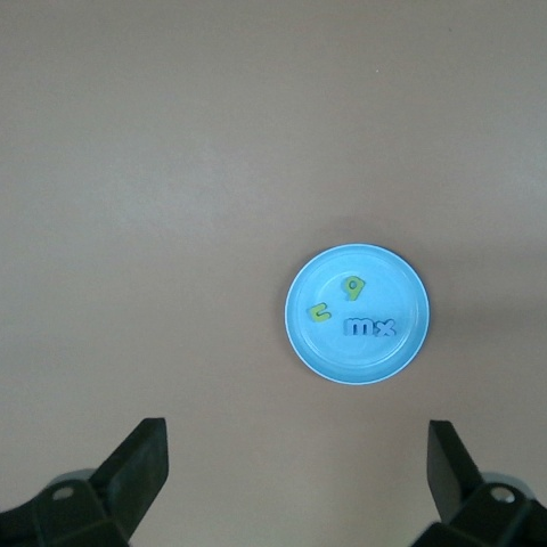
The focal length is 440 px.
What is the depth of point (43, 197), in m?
0.624
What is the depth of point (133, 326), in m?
0.647
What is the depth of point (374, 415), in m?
0.659
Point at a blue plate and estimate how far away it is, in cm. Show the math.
Position in the image: (358, 308)
Endpoints: (285, 314), (429, 314)
Span in pixels = 429 - 285 = 144 px
True span ≈ 20.0 cm
Depth = focal length × true span / span in pixels = 440 × 20.0 / 144 = 61.1 cm
